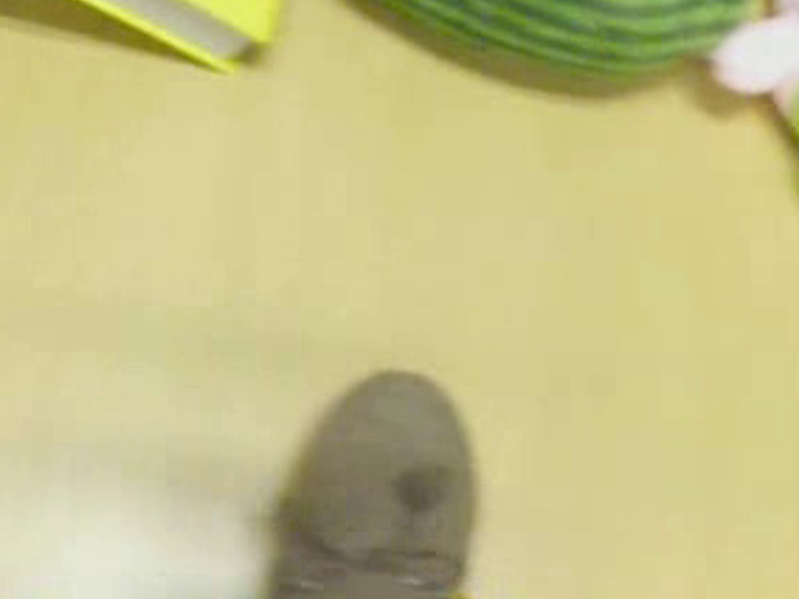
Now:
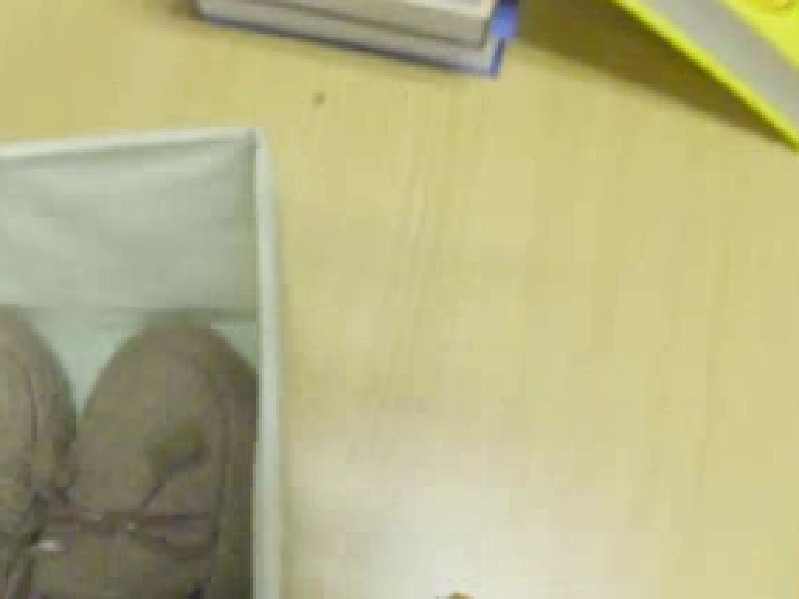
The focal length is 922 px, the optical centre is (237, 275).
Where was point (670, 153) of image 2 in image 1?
[81, 83]
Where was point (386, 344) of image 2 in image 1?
out of view
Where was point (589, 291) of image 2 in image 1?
out of view
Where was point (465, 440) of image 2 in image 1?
out of view
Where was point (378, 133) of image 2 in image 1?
out of view
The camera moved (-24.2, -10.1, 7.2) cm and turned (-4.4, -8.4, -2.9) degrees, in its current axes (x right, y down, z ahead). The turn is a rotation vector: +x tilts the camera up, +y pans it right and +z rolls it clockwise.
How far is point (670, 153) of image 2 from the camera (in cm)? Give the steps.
Match in image 1: (81, 83)
Lens distortion: too large to triangulate
Estimated depth: about 44.3 cm
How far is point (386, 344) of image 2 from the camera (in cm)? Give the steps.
Match in image 1: out of view, so can't triangulate
Estimated depth: about 41.0 cm
